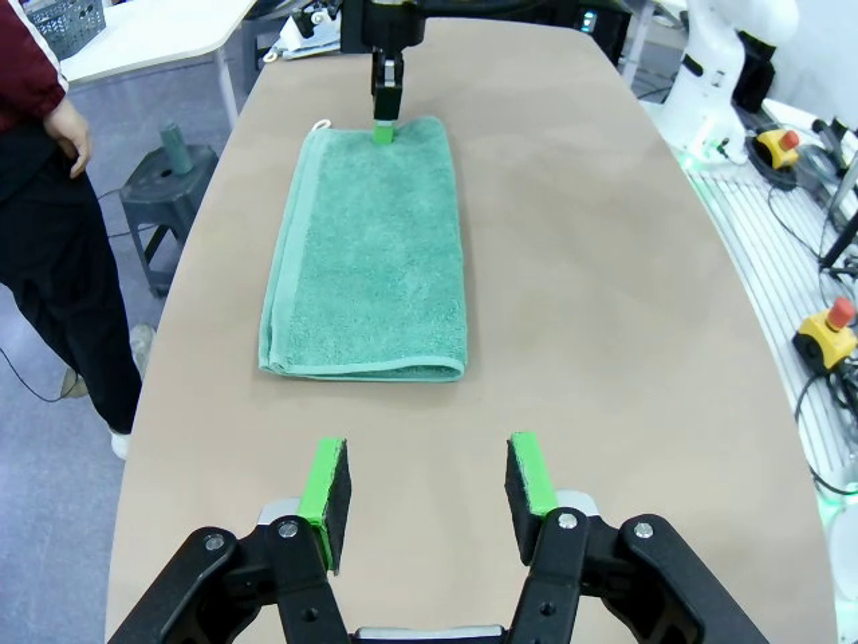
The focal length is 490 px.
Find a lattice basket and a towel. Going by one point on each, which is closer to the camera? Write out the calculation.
Lattice basket: pixel (66, 20), depth ≈ 76.0 cm
Towel: pixel (369, 256), depth ≈ 44.5 cm
Compare the depths: 44.5 < 76.0
Closer to the camera: towel
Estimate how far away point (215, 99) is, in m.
2.220
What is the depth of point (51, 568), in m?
0.978
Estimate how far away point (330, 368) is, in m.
0.374
